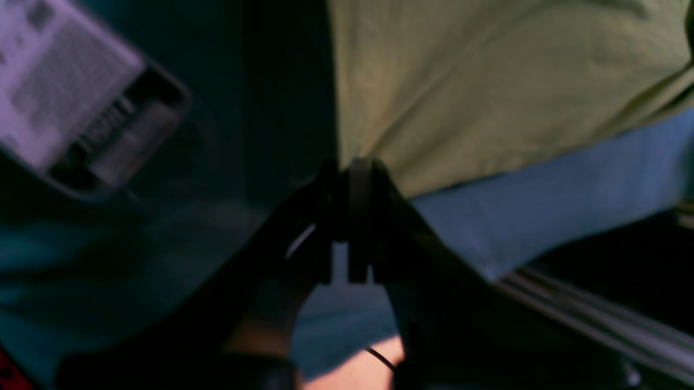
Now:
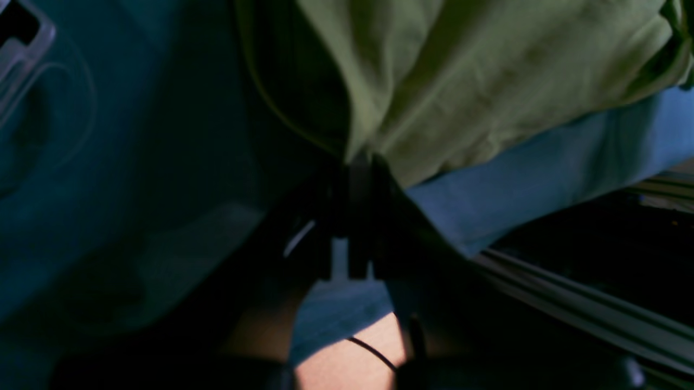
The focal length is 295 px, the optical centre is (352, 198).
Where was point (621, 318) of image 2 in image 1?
[651, 341]
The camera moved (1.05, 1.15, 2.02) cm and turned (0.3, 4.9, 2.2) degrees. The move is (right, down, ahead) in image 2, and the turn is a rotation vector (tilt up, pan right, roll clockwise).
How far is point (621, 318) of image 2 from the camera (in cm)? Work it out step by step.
Match in image 1: (651, 341)
Lens distortion: too large to triangulate
Depth ≈ 23.2 cm
